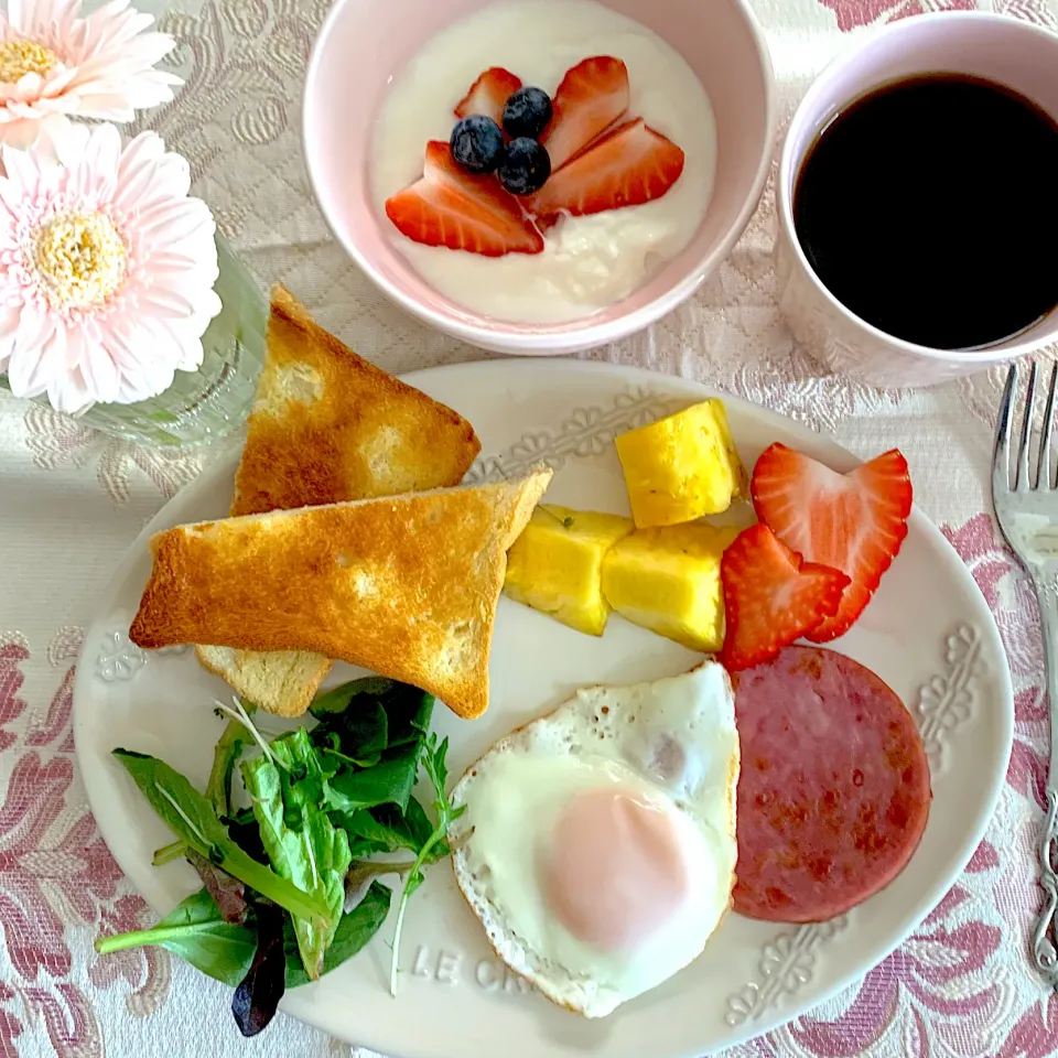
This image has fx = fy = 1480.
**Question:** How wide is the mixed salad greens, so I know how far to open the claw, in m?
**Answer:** 0.098m.

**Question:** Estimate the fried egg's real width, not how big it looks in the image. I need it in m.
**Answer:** 0.083m.

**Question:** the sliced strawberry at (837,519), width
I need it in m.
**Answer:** 0.047m.

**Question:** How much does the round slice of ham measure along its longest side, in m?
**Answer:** 0.076m.

